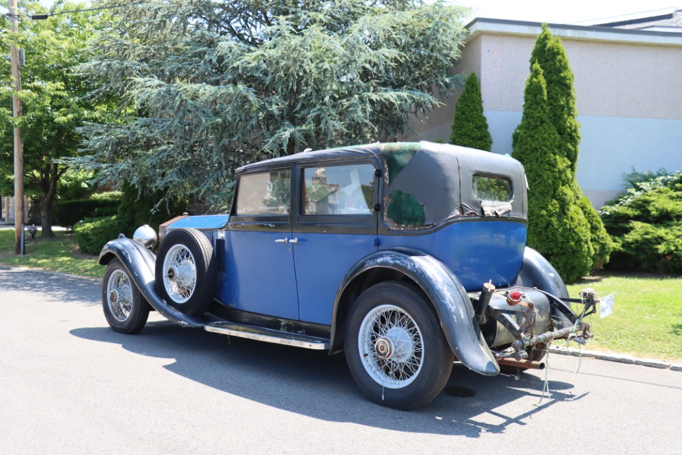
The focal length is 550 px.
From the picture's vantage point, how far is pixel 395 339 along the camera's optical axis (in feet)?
14.1

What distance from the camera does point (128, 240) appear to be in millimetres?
6859

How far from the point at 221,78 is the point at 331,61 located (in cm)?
253

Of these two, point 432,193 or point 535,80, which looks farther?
point 535,80

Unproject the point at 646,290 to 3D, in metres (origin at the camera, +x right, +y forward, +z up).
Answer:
(4.82, 8.72, -1.00)

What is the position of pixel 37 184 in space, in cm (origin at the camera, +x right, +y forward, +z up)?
(-1103, 2011, 158)

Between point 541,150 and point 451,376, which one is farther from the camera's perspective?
point 541,150

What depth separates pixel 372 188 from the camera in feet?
15.5

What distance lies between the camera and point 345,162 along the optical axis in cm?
491

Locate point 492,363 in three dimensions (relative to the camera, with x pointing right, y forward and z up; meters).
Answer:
(1.07, 3.91, -0.96)

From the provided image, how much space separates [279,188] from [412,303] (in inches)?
77.9

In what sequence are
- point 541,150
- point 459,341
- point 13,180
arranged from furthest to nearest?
1. point 13,180
2. point 541,150
3. point 459,341

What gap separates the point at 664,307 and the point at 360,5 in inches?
326

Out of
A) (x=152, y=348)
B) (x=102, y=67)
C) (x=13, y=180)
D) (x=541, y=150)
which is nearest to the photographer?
(x=152, y=348)

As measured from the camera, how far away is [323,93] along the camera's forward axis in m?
10.5

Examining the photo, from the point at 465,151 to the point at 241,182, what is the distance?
247 cm

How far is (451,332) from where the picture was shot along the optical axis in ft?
12.9

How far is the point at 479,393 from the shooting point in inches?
185

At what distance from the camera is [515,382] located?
5.07m

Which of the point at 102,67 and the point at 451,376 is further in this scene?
the point at 102,67

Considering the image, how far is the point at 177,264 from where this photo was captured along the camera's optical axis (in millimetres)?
6102

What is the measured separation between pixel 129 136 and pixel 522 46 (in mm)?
8885

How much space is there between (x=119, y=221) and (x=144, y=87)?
6410 mm
